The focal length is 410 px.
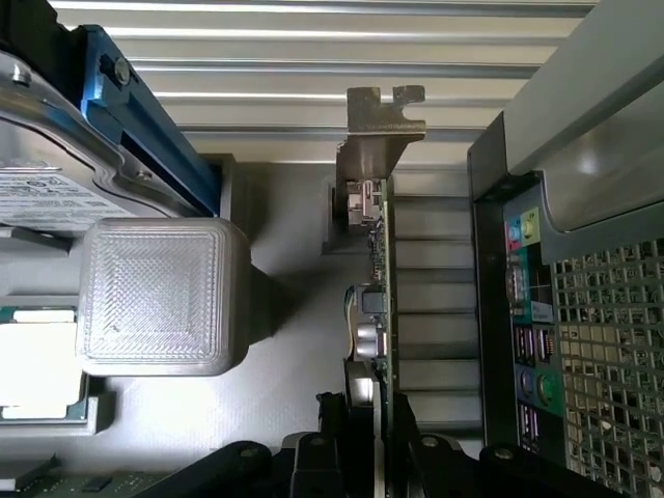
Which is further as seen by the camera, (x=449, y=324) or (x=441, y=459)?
(x=449, y=324)

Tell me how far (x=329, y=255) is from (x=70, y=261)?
5.35 inches

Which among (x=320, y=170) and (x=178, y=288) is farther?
(x=320, y=170)

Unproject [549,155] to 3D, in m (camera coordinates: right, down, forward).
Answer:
(0.083, -0.038, 0.154)

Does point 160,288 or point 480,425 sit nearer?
point 160,288

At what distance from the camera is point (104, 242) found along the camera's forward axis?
73mm

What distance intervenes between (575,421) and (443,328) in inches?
3.02

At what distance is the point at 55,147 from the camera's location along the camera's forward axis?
98 mm

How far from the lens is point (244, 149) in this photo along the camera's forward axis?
22.8 cm

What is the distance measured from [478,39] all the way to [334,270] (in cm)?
16.3

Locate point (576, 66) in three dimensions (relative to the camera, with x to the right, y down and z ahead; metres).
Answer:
(0.077, -0.059, 0.127)

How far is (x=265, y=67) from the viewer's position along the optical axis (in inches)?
9.31

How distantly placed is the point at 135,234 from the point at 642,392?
5.54 inches

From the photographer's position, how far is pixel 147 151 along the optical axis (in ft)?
0.39

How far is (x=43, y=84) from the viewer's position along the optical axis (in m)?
0.08

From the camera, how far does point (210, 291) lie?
7.1 cm

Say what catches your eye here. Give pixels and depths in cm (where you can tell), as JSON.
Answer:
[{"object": "grey ribbed block", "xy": [156, 296], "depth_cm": 7.1}, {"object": "gpu", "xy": [380, 301]}, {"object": "hard drive", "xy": [52, 176], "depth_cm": 11.8}]

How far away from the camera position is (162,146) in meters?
0.12
